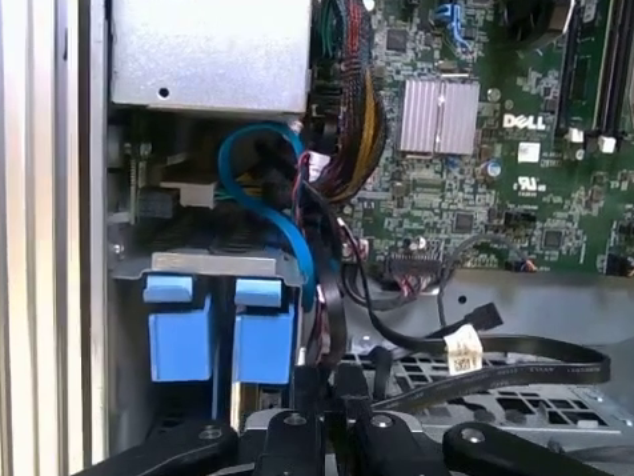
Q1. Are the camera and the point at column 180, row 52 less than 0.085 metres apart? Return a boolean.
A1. False

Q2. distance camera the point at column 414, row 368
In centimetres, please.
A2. Around 33.5 centimetres.

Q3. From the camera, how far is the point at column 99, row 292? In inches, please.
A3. 6.8 inches from the camera.

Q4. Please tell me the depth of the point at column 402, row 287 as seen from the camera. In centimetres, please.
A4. Maybe 32.8 centimetres.

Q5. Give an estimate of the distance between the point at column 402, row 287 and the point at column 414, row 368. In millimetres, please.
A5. 53 millimetres or so.

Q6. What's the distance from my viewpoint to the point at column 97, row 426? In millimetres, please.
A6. Somewhere near 182 millimetres.

